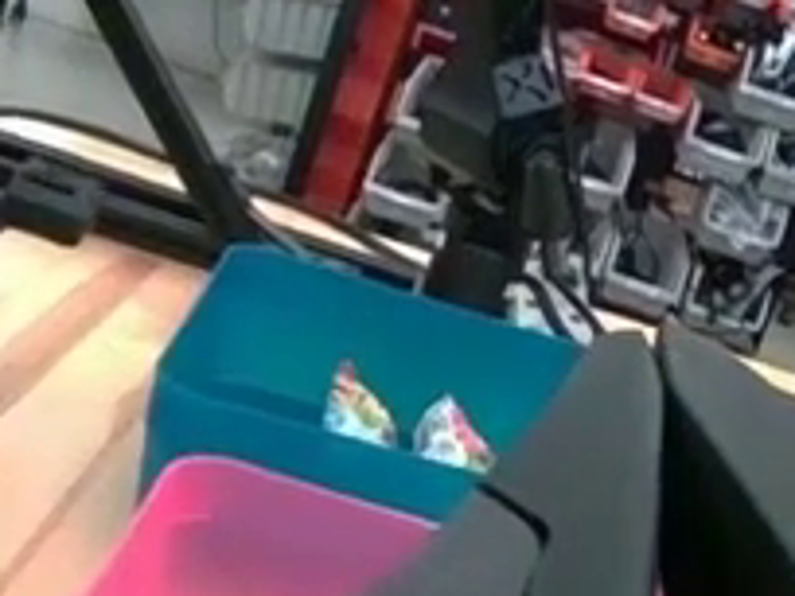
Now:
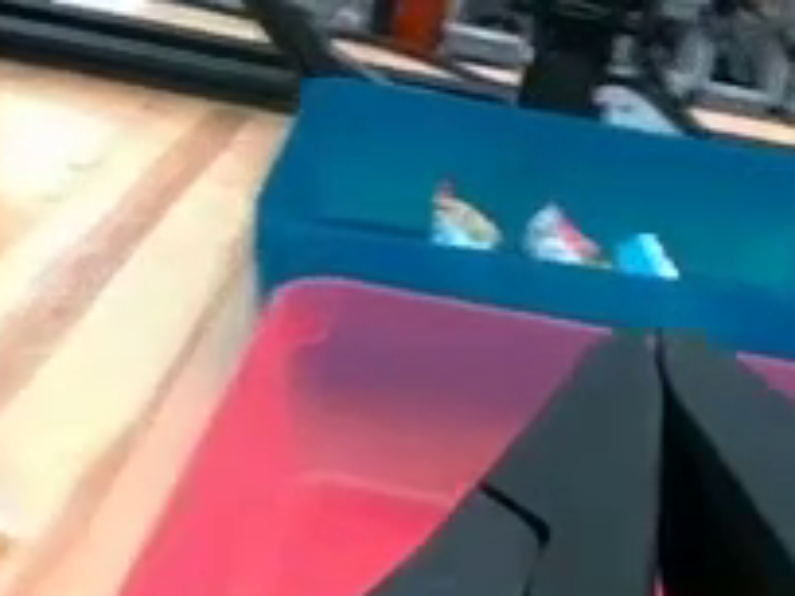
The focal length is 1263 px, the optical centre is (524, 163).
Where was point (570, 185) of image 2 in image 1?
[469, 380]
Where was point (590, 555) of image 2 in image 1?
on the gripper
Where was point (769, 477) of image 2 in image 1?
on the gripper
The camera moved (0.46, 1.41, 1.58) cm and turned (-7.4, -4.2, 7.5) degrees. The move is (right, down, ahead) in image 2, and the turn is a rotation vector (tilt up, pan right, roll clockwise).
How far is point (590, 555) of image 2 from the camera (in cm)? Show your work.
Same point in image 1: it moves with the camera, so can't triangulate
Estimated depth ~ 6.6 cm
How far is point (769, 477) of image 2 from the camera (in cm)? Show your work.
Same point in image 1: it moves with the camera, so can't triangulate
Estimated depth ~ 7.4 cm
